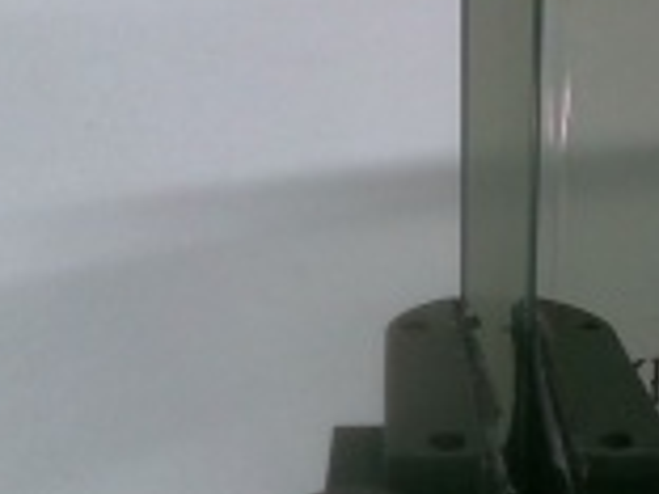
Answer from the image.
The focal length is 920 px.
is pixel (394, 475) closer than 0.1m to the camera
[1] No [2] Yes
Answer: [2]
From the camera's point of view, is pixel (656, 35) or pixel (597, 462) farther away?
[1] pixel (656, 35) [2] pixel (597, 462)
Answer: [1]
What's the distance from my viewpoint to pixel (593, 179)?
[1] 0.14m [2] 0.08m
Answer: [1]
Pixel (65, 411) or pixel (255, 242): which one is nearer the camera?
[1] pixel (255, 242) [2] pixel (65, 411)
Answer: [2]
